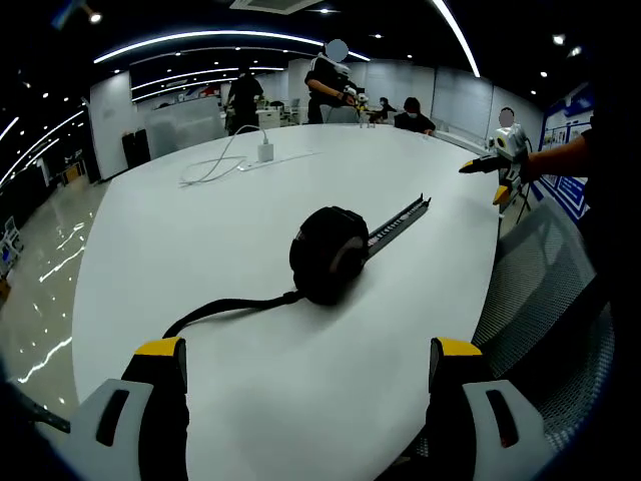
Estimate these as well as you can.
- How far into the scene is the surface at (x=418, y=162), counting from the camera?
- 27.3 inches from the camera.
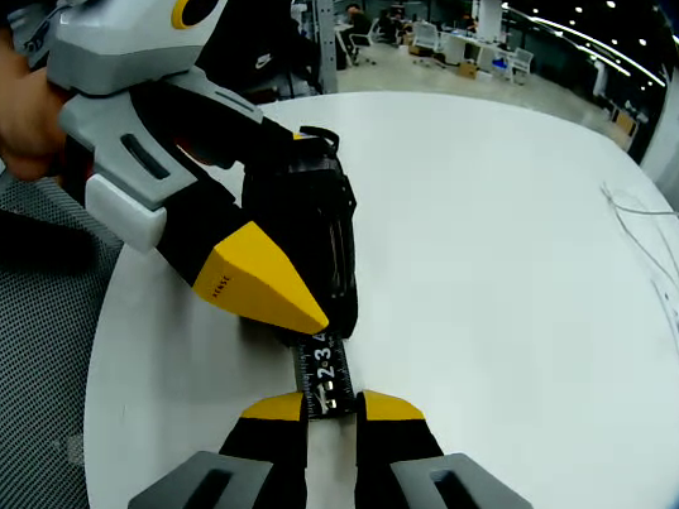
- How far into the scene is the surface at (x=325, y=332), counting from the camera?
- 4.8 inches from the camera.
